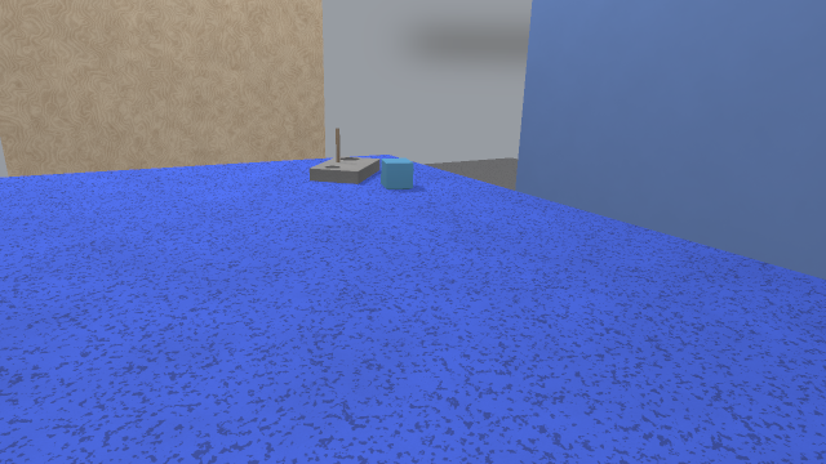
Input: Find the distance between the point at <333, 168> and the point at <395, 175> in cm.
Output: 11.3
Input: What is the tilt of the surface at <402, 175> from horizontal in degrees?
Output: 90
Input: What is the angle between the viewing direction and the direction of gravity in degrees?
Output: 73
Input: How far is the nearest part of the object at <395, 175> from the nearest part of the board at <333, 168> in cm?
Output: 3.0
